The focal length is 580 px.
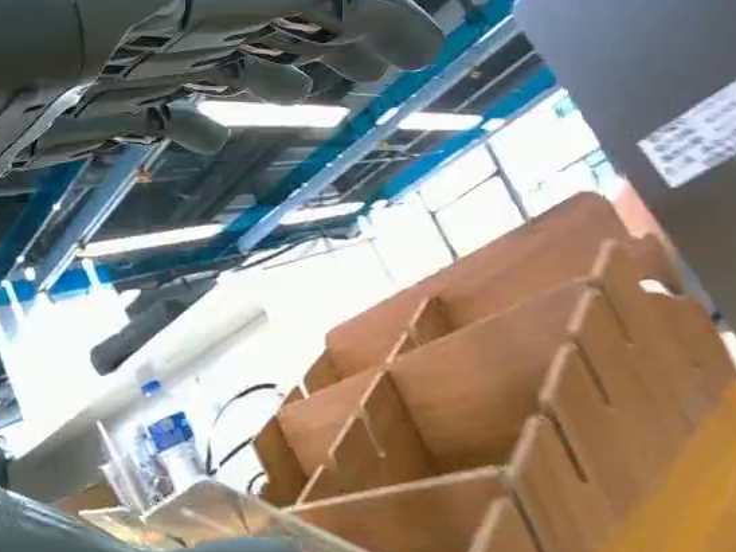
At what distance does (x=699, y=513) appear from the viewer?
6.61 inches

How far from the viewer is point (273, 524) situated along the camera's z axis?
5.25 inches

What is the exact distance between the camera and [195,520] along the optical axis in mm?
144

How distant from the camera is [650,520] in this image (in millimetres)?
154
